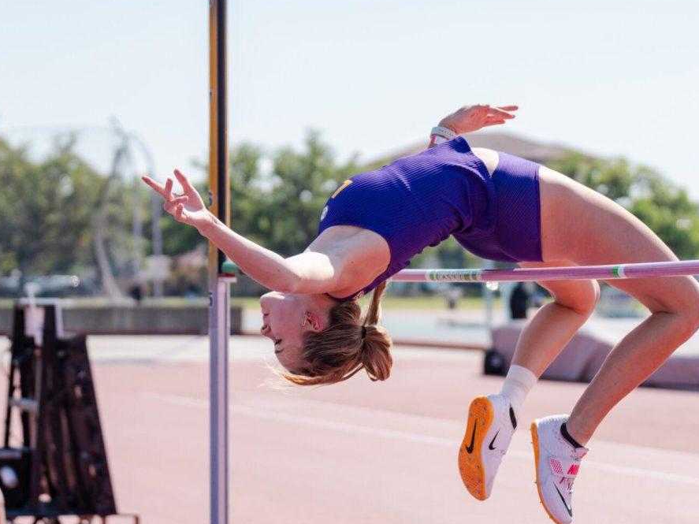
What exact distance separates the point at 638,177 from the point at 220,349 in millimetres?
72338

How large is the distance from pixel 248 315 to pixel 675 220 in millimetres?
41181

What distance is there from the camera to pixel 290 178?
244 feet

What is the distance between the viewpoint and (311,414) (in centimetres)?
1306

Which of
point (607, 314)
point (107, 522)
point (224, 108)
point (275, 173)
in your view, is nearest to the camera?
point (224, 108)

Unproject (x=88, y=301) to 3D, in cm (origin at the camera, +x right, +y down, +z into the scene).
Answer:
(-621, 94, 2954)

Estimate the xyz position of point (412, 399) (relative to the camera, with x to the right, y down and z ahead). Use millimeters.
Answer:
(760, 1653, 14805)

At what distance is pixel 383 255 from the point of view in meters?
3.27

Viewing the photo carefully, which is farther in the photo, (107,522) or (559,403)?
(559,403)

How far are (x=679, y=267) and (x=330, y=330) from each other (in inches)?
40.7

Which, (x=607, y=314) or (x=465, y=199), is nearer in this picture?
(x=465, y=199)

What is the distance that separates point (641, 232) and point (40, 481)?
4.00 metres

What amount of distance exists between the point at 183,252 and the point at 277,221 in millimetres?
5842

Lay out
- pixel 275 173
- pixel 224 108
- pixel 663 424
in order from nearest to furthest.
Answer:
pixel 224 108, pixel 663 424, pixel 275 173

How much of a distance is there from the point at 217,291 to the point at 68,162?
2481 cm

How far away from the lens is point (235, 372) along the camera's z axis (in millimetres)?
18393

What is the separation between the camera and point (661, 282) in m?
3.37

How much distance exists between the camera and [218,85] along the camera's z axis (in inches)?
178

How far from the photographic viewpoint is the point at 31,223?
29.1m

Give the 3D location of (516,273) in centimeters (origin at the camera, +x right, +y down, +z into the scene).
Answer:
(50, 4, 368)

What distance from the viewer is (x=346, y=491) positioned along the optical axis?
325 inches

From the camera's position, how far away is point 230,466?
945cm
